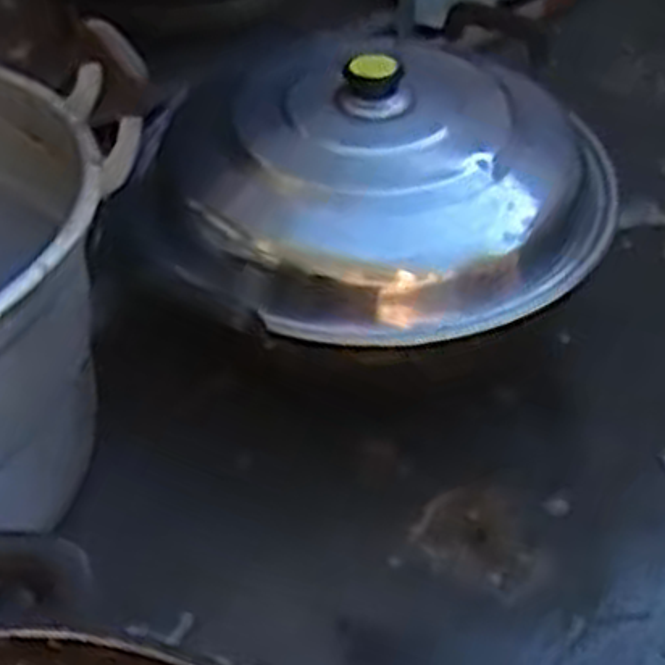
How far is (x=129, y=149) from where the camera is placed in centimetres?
77.4

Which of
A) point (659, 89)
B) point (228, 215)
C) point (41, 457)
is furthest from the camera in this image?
point (659, 89)

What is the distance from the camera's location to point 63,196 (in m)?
0.861

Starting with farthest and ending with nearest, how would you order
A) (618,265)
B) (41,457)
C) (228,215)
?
(618,265)
(228,215)
(41,457)

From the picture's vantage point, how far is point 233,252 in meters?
0.831

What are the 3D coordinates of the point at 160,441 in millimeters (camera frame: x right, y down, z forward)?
(-120, 75, 900)

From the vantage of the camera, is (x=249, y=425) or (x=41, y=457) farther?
(x=249, y=425)

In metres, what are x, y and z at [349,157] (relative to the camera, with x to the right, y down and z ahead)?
(0.011, -0.120, 0.852)

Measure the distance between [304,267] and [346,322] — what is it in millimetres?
46

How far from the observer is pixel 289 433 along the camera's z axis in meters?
0.898

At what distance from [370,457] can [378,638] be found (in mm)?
140

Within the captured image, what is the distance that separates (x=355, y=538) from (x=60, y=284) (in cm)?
26.2

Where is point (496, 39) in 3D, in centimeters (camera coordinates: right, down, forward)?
(14.9, -26.7, 112.5)

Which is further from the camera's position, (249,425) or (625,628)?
(249,425)

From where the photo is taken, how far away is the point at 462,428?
90.1 cm

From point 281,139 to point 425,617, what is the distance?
1.079ft

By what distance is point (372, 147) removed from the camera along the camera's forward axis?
85.8cm

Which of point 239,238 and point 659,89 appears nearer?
point 239,238

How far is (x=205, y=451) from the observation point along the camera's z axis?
89.7cm

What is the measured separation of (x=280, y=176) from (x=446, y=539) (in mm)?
263

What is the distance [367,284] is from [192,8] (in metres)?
0.459

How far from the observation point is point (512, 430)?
905mm

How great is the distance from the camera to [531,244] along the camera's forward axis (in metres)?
0.857
